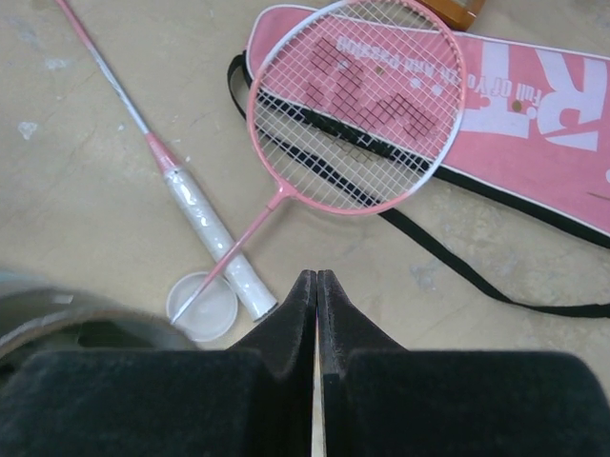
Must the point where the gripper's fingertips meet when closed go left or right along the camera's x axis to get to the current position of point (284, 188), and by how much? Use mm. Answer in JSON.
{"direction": "left", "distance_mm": 23}

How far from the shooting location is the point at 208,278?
388mm

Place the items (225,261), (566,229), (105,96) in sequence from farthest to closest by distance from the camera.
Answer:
(566,229) > (105,96) > (225,261)

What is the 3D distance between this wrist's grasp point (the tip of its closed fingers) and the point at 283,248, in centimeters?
27.4

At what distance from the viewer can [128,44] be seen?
0.423m

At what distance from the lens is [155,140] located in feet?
1.334

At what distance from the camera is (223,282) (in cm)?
41.1

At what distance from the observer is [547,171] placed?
1.408 ft

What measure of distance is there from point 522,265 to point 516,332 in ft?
0.245

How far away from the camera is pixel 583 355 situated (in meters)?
0.447

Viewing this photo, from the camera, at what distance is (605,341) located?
451 mm

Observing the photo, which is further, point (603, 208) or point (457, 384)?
point (603, 208)

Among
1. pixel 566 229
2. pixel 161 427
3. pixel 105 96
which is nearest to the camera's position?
pixel 161 427

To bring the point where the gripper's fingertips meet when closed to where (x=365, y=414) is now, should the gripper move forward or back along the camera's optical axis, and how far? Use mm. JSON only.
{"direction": "back", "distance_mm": 118}

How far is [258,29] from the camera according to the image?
41.7cm

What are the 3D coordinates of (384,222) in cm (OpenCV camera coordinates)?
(8.4, -0.6, 43.6)

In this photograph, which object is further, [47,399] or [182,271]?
[182,271]

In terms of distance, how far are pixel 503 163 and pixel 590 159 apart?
0.353 ft

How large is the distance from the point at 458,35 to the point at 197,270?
36.6 cm

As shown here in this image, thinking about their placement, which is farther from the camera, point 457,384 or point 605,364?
point 605,364

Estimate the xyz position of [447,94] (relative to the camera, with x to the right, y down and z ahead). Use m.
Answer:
(0.148, -0.139, 0.424)

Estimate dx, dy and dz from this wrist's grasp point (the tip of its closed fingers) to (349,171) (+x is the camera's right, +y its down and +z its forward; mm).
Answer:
(41, -75, 272)

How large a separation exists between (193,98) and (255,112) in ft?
0.224

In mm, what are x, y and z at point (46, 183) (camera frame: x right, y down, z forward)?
(-247, -43, 403)

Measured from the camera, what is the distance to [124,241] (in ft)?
1.331

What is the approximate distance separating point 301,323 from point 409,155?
1.154 ft

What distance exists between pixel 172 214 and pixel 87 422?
1.311 ft
